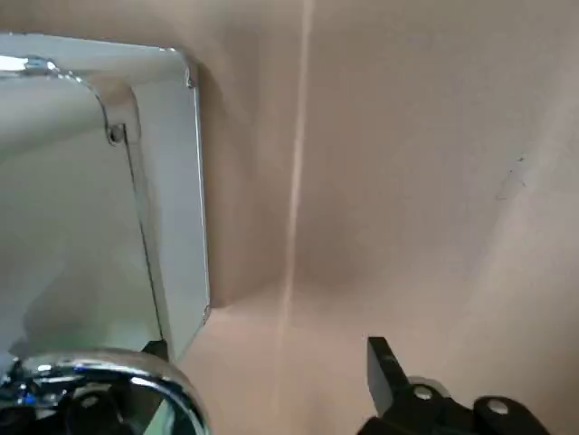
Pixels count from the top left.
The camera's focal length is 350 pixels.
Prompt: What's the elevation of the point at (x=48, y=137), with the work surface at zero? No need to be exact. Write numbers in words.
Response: Fourteen centimetres

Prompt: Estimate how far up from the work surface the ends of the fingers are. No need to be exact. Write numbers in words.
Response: Fourteen centimetres

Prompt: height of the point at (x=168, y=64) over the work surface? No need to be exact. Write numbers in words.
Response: Four centimetres

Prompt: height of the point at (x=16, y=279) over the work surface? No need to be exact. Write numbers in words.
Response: Seventeen centimetres

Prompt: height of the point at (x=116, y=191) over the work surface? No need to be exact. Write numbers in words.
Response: Eleven centimetres

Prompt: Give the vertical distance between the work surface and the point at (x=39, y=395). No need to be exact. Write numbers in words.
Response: Nineteen centimetres

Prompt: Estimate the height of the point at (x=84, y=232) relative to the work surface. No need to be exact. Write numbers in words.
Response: Fourteen centimetres

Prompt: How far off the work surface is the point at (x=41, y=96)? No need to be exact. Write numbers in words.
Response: Thirteen centimetres

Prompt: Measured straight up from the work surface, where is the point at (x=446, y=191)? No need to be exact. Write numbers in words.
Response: Zero centimetres

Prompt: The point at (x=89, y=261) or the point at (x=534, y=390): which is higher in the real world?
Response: The point at (x=89, y=261)

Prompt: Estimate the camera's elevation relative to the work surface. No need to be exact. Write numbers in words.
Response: Twenty-four centimetres

